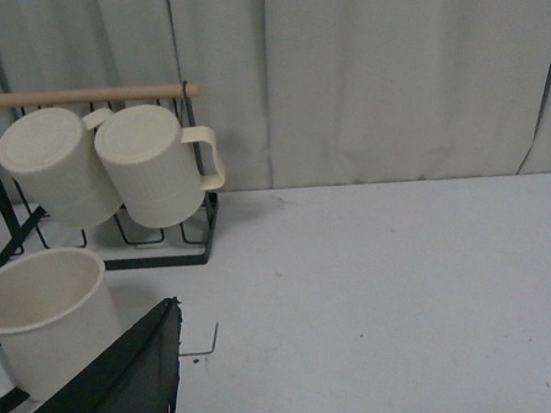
In this image, the depth of the spot at pixel (285, 204) is roughly 63.1 cm.
The estimated depth of the spot at pixel (143, 83) from the camera is 55.2 cm.
The straight-line distance between the spot at pixel (117, 133) and the spot at pixel (285, 204) is 24.7 cm.
Of the spot at pixel (117, 133) and the spot at pixel (436, 226), the more remote from the camera is the spot at pixel (436, 226).
The real-world distance between the spot at pixel (143, 83) and the spot at pixel (451, 92) is approximately 35.7 cm.
Relative to the camera, the spot at pixel (150, 92) sits at a depth of 50.3 cm.
The vector from the spot at pixel (4, 197) to the spot at pixel (150, 92) has a length of 20.4 cm.
The camera is separated from the spot at pixel (451, 92) by 56.4 cm.
